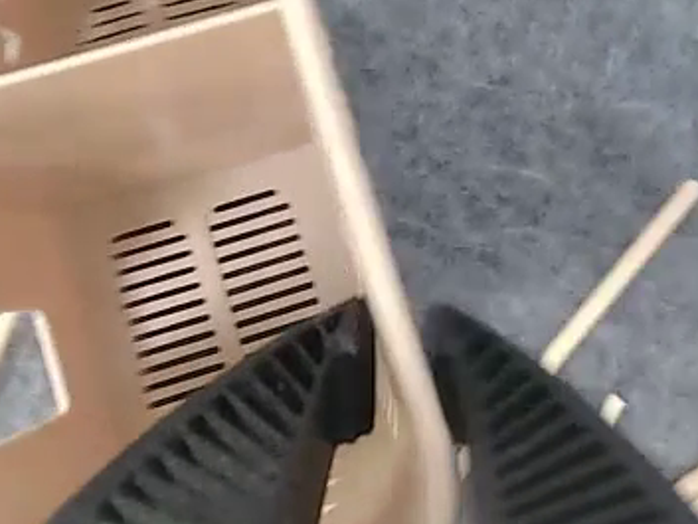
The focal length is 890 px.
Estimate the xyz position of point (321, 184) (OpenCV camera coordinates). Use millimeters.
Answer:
(-8, -22, 254)

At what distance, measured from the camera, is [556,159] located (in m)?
0.250

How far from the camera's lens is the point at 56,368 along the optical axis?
0.230 meters

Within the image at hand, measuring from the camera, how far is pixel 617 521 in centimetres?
9.0

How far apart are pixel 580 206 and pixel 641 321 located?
3.7 cm

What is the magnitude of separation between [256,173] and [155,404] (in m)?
0.067

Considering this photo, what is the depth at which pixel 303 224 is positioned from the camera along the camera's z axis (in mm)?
250

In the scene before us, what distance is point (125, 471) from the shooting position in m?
0.099

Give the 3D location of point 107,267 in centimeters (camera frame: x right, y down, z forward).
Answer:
(-6.6, 0.1, 25.6)

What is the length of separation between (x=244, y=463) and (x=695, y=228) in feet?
0.606

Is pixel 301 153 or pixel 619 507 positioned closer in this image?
pixel 619 507

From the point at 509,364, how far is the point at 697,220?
0.154m

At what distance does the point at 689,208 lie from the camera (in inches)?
9.69

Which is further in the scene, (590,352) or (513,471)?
(590,352)

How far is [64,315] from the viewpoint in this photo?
243mm

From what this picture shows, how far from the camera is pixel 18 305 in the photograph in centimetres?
22.7

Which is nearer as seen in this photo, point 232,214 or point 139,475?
point 139,475

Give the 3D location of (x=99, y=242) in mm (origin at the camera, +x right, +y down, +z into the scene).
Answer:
(-69, -6, 258)

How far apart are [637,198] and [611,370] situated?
0.049 m

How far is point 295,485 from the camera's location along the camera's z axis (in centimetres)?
10.0

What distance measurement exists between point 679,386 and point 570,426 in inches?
6.21
